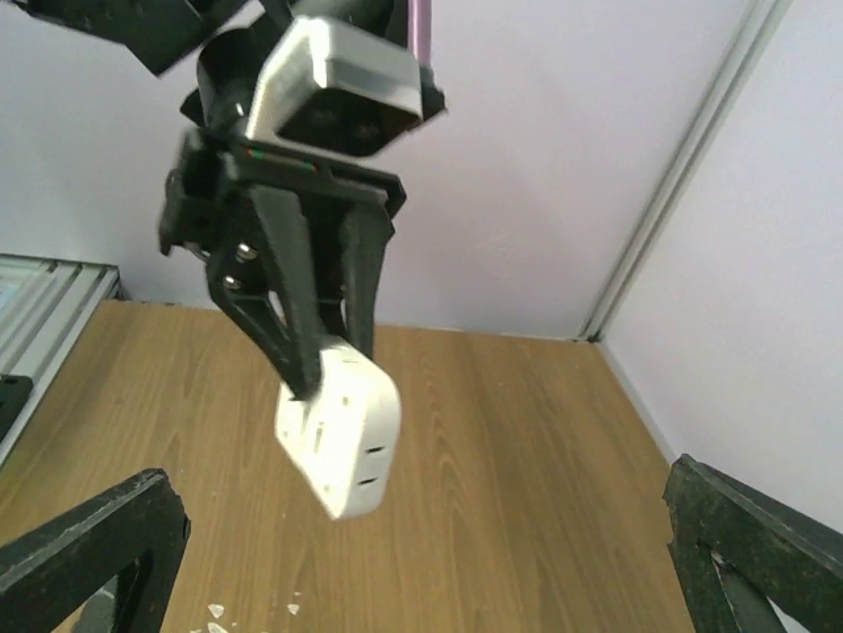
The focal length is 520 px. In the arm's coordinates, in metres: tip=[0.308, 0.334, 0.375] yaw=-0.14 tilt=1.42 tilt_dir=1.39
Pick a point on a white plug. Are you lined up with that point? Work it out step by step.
White plug: at (337, 435)
Spot straight below the gripper: below the image
Error right in the image ≈ -0.017 m
Error up in the image ≈ 0.067 m
Image right, in the arm's axes = (cos(yaw), sin(yaw)) = (cos(-0.14), sin(-0.14)) = (0.990, -0.140)
Image up, in the arm's axes = (-sin(yaw), cos(yaw)) = (0.140, 0.990)
Move = error right · image right + error up · image up = -0.017 · (0.990, -0.140) + 0.067 · (0.140, 0.990) = (-0.007, 0.069) m
Goal = tip + move = (0.308, 0.334) + (-0.007, 0.069) = (0.301, 0.403) m
Length of the move = √((-0.007)² + 0.069²) = 0.069 m
Lined up (within 0.02 m)? 0.069 ≥ 0.02, so no
